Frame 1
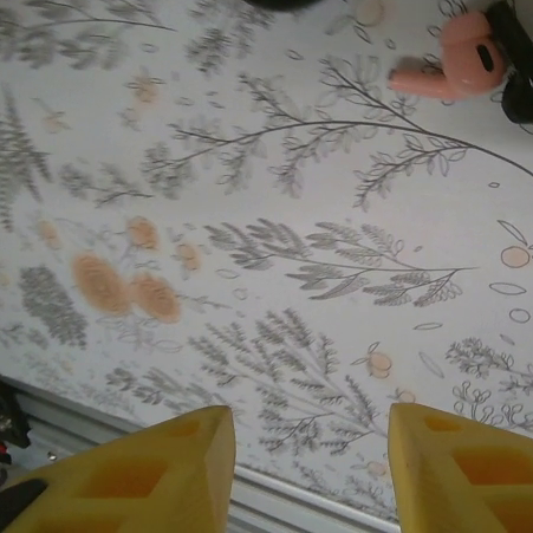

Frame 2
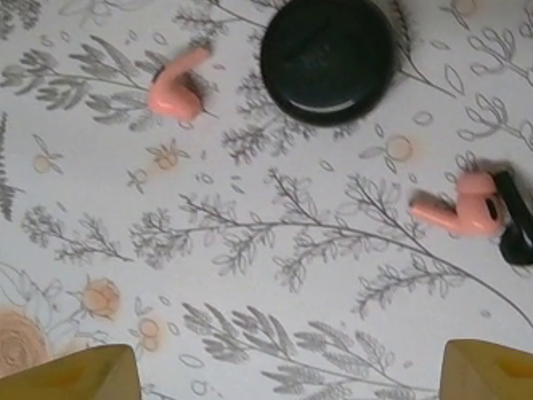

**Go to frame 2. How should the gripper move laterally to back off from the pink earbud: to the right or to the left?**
right

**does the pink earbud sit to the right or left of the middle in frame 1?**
right

